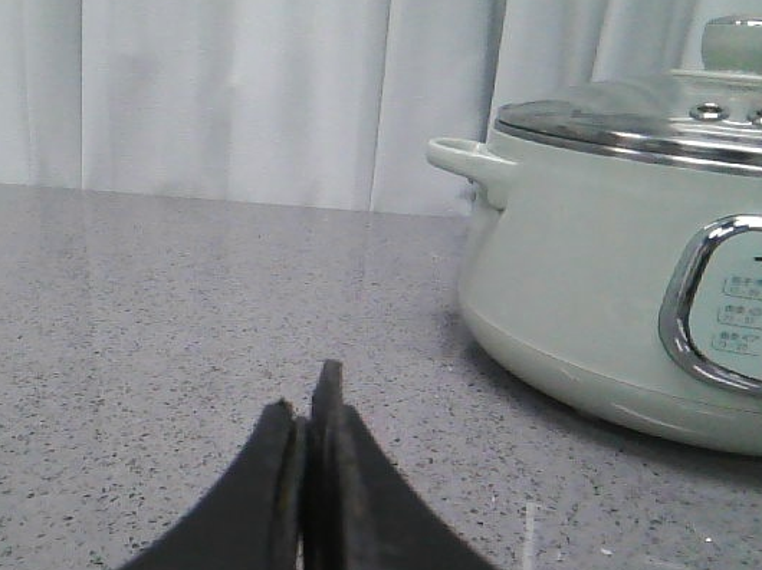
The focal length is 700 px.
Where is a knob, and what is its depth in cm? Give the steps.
Position in the image: (736, 42)
Endpoints: (738, 16), (738, 71)
Apparent span = 71 - 16 = 55 px
Physical span ~ 2.7 cm
Depth = focal length * physical span / apparent span = 700 * 2.7 / 55 = 34.4 cm
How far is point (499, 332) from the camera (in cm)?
36.1
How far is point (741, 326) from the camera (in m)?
0.282
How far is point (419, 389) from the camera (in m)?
0.373
